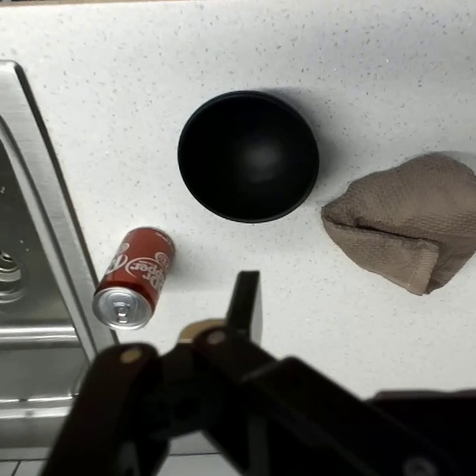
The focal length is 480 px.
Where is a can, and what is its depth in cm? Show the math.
Pixel: (127, 293)
Endpoints: (114, 329), (151, 227)
Size in pixels = √((151 − 114)² + (329 − 227)²) = 109 px
Physical size ≈ 11.1 cm
Distance from the camera = focal length × physical size ÷ size in pixels = 480 × 11.1 ÷ 109 = 48.9 cm
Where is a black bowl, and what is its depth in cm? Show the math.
Pixel: (247, 144)
Endpoints: (178, 157), (318, 157)
Size in pixels = 318 − 178 = 140 px
Physical size ≈ 12.2 cm
Distance from the camera = focal length × physical size ÷ size in pixels = 480 × 12.2 ÷ 140 = 41.8 cm
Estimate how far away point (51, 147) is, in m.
0.479
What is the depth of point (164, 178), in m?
0.493
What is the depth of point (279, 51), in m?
0.423
